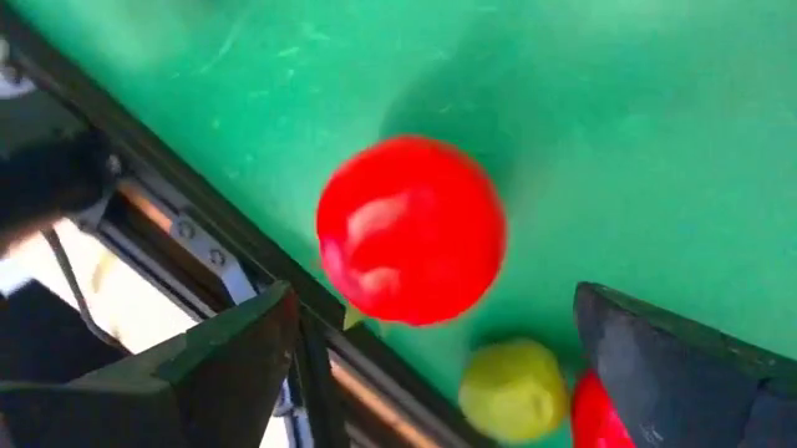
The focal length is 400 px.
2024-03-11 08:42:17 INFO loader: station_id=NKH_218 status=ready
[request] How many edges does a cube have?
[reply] A cube has 12 edges.
[request] How far is the red tomato at pixel x=411, y=230 from the end effector fingertips, in centimetres?
[reply] 2.3 centimeters
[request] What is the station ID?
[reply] The station ID is NKH_218.
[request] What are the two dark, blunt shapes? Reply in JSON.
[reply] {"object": "gripper fingers"}
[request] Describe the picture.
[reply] A blurry view past two dark gripper fingers shows a shiny red round object, a yellow-green one and part of another red one on a green surface.
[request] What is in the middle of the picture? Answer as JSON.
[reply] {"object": "shiny red round object, like a tomato"}
